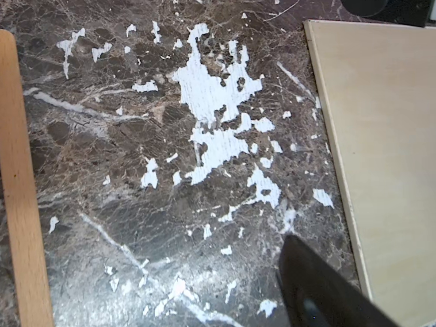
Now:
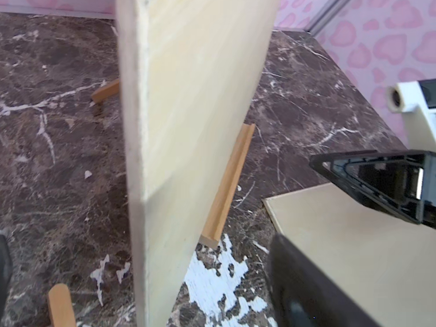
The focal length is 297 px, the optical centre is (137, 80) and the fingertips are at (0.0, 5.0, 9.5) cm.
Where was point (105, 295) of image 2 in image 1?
[73, 70]
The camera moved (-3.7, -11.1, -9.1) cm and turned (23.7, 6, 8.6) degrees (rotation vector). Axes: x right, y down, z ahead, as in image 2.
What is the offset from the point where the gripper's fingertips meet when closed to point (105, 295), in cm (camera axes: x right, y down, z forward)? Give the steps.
In image 1: (73, 70)
Lens distortion: small, but non-square pixels can throw off triangulation
Depth by eye ≈ 30.7 cm
Right of the camera ≈ -3.3 cm
Down from the camera ≈ 20.8 cm
From the fingertips = (right, down, depth) - fingertips = (-3.3, 20.8, 30.7) - (0.0, 5.0, 9.5) = (-3.3, 15.8, 21.2) cm
Between the fingers? no
